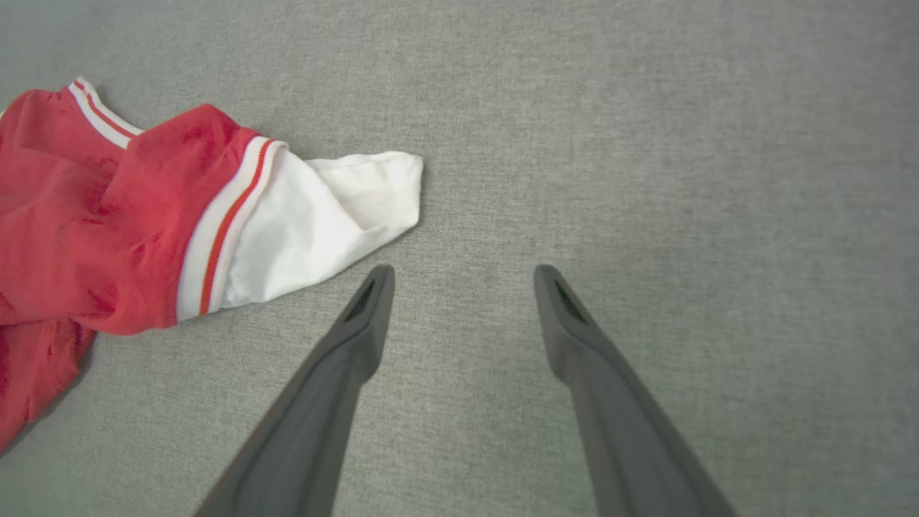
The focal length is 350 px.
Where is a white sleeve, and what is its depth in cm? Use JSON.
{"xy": [336, 207], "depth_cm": 16.1}
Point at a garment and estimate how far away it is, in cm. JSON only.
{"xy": [174, 221], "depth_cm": 14.5}
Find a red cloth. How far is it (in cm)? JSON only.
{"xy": [103, 203], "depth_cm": 15.1}
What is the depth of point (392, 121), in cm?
17.4
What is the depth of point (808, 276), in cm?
12.4
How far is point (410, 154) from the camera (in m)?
0.157
